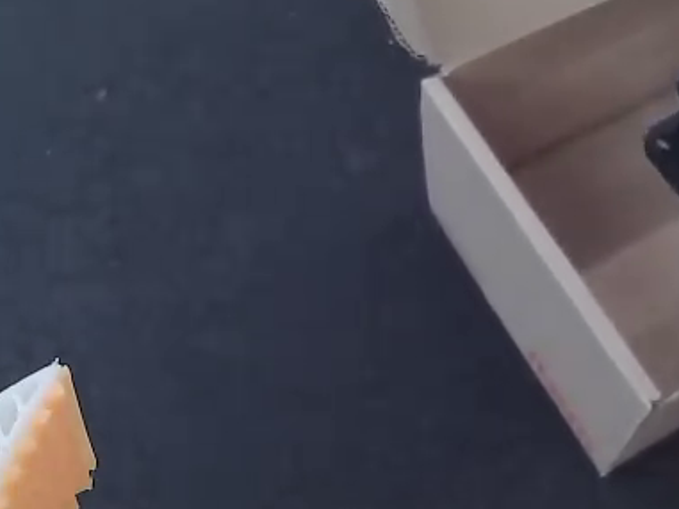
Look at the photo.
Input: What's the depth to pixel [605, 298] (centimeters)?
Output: 36.6 cm
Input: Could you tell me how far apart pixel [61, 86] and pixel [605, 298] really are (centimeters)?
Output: 26.1 cm
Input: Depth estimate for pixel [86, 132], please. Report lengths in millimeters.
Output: 422 mm
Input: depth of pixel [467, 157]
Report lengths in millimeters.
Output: 304 mm
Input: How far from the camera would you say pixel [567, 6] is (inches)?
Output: 12.4 in
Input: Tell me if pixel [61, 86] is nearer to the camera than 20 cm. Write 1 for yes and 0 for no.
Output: 0
